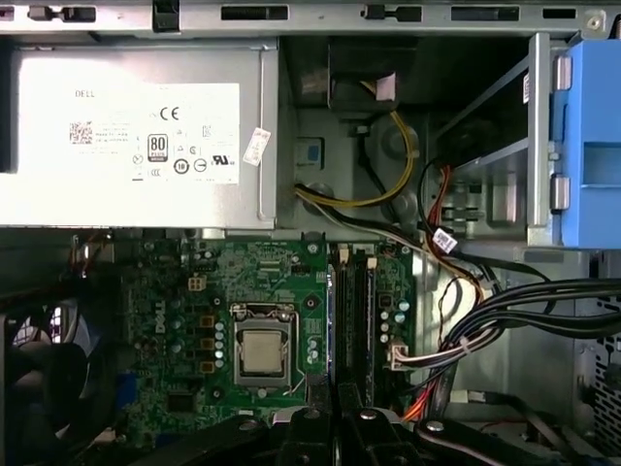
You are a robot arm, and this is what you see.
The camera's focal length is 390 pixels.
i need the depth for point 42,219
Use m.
0.167m.
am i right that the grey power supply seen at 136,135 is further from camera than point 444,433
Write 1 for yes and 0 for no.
1
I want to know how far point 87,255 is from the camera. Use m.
0.266m.
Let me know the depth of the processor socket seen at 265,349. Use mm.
301mm.
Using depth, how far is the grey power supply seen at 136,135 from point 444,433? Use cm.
15.9cm.
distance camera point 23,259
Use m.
0.211m.
